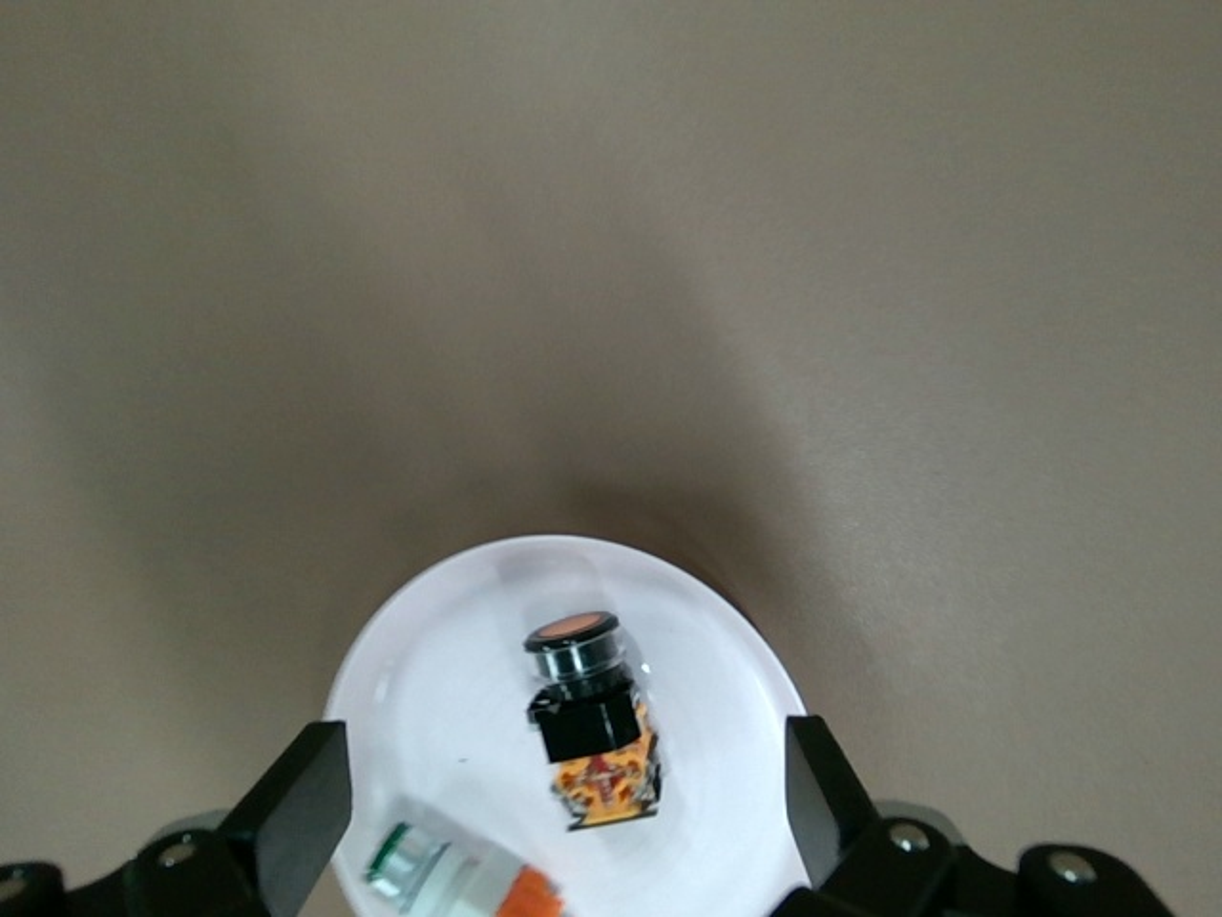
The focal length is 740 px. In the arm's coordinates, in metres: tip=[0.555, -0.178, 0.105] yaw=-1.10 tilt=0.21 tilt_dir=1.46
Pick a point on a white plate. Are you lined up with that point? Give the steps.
White plate: at (434, 688)
Spot straight below the gripper: (635, 625)
Gap right in the image ≈ -0.078 m
Gap up in the image ≈ -0.026 m
Image right, in the arm's axes = (cos(yaw), sin(yaw)) = (cos(-1.10), sin(-1.10)) = (0.454, -0.891)
Image up, in the arm's axes = (-sin(yaw), cos(yaw)) = (0.891, 0.454)
Move = gap right × image right + gap up × image up = -0.078 × (0.454, -0.891) + (-0.026) × (0.891, 0.454) = (-0.059, 0.058) m
New position = tip + move = (0.555, -0.178) + (-0.059, 0.058) = (0.496, -0.120) m
Length of the move = √((-0.059)² + 0.058²) = 0.083 m
Lined up (within 0.02 m)? 0.083 ≥ 0.02, so no
